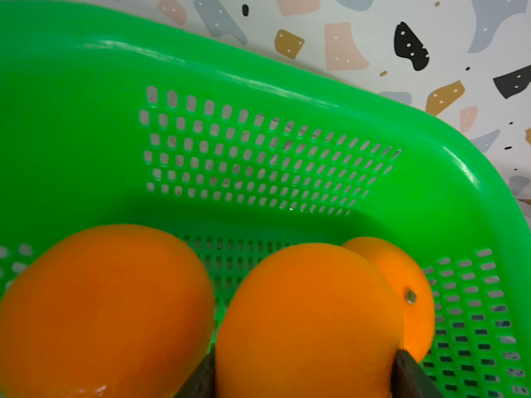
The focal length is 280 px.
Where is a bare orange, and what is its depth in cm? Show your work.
Location: (298, 303)
Endpoints: (216, 344), (401, 344)
Apparent span = 401 - 216 = 185 px
Real span ≈ 5.5 cm
Depth = focal length × real span / apparent span = 280 × 5.5 / 185 = 8.3 cm
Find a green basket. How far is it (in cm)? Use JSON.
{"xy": [84, 61], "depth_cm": 9.5}
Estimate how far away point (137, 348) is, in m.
0.10
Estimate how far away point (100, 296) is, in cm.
9.7
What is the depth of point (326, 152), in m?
0.14
